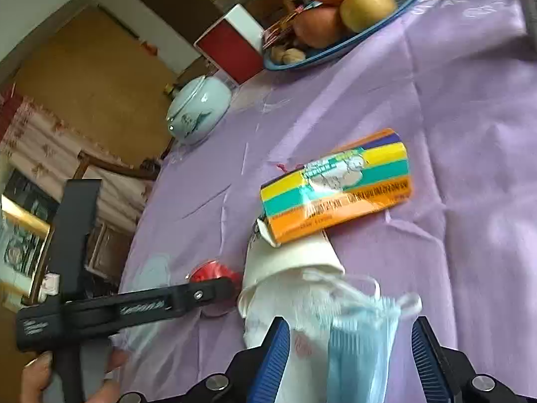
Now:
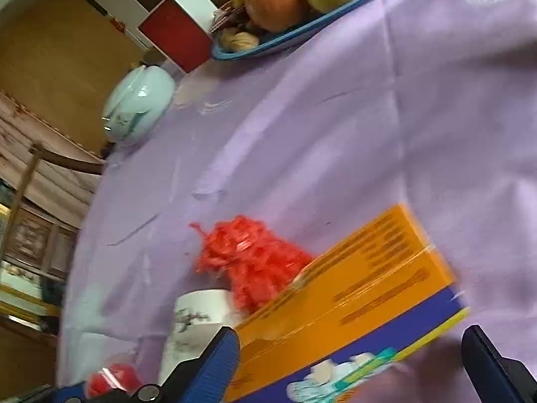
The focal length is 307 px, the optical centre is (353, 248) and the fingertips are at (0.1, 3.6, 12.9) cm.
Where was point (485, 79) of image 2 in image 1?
[474, 67]
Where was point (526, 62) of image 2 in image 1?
[503, 54]
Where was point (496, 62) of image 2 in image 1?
[482, 56]
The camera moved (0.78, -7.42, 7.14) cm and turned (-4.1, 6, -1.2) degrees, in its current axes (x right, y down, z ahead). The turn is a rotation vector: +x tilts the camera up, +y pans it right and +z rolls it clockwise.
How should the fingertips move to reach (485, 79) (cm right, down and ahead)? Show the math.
Match in image 1: (474, 67)
Lens distortion: too large to triangulate
Depth by eye ≈ 16.5 cm
Right of the camera ≈ 8.6 cm
Down from the camera ≈ -11.1 cm
From the fingertips = (right, down, depth) - fingertips = (8.6, -11.1, 16.5) - (0.1, 3.6, 12.9) = (8.5, -14.7, 3.6) cm
Between the fingers? no
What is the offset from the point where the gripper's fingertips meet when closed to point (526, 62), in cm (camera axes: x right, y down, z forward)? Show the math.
Match in image 1: (503, 54)
Lens distortion: too large to triangulate
Depth by eye ≈ 15.7 cm
Right of the camera ≈ 11.9 cm
Down from the camera ≈ -12.8 cm
From the fingertips = (right, down, depth) - fingertips = (11.9, -12.8, 15.7) - (0.1, 3.6, 12.9) = (11.8, -16.4, 2.8) cm
Between the fingers? no
